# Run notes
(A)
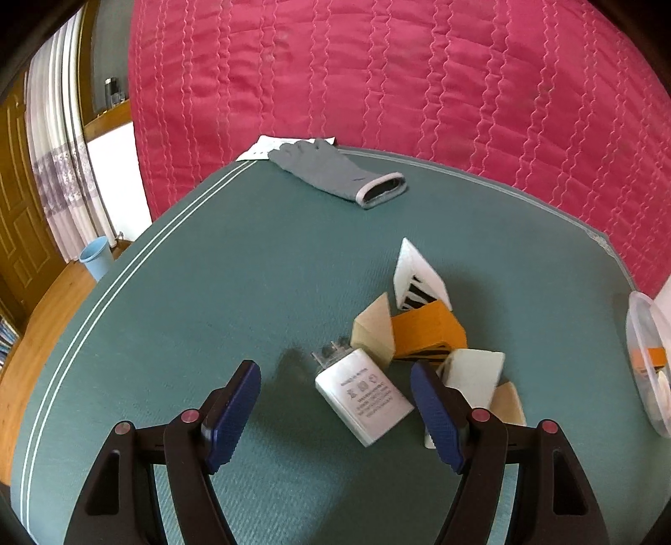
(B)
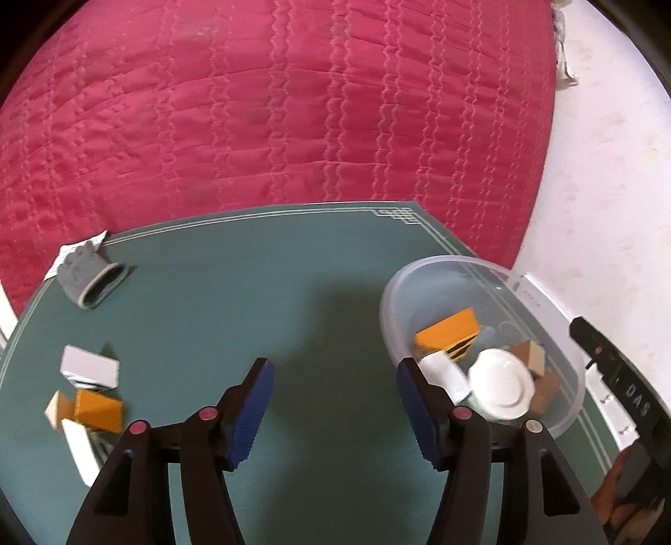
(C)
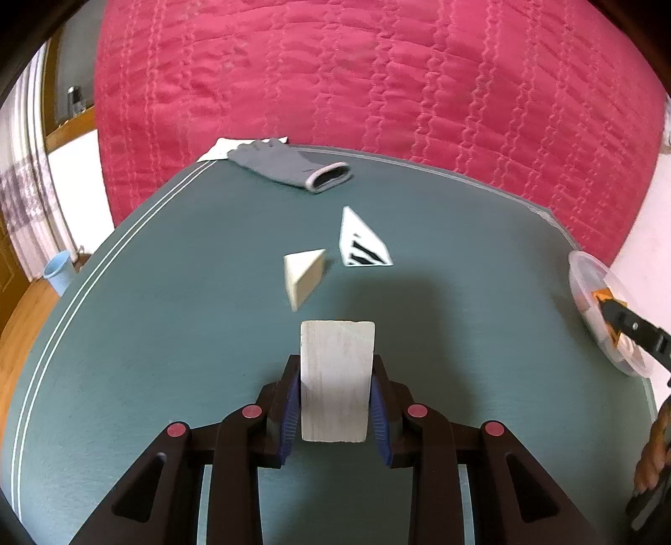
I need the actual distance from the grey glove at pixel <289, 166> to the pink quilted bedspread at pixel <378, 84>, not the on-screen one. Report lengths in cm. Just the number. 25.6
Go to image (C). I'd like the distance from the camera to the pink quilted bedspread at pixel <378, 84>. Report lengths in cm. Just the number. 35.5
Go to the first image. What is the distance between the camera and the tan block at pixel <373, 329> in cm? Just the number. 13.0
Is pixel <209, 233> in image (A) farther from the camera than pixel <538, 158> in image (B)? no
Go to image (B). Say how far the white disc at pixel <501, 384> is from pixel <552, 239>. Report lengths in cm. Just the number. 75.3
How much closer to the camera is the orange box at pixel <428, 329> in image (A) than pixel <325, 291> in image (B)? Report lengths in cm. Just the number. 13.3
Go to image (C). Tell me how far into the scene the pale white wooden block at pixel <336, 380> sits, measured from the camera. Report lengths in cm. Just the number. 10.2
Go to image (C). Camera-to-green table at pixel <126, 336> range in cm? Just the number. 14.2
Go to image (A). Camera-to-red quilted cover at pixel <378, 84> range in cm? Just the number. 32.2
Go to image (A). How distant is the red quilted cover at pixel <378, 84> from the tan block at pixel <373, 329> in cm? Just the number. 41.8
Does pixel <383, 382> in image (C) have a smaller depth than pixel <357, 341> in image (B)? yes
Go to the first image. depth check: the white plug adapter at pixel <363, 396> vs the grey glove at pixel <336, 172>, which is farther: grey glove
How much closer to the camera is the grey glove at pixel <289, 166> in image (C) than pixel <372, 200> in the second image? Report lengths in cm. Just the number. 18.1
